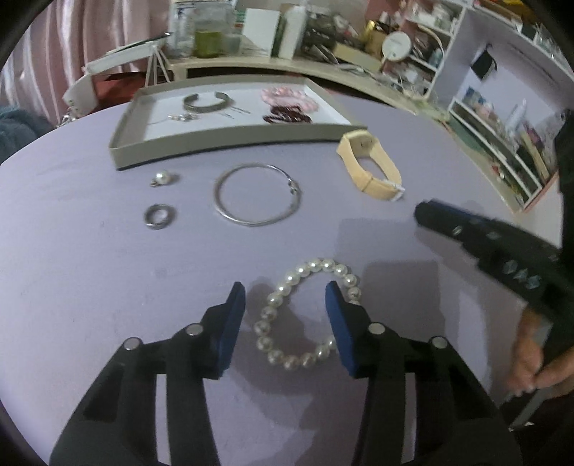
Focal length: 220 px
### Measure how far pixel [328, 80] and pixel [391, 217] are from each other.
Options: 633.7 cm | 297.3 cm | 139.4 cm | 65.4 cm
65.4 cm

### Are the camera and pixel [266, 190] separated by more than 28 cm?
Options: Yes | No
No

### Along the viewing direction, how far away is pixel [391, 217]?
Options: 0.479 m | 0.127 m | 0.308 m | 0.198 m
0.198 m

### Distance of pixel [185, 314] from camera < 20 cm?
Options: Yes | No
Yes

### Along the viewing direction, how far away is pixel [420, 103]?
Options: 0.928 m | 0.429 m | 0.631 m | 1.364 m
0.631 m

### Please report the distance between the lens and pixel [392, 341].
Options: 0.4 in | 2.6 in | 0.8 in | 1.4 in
2.6 in

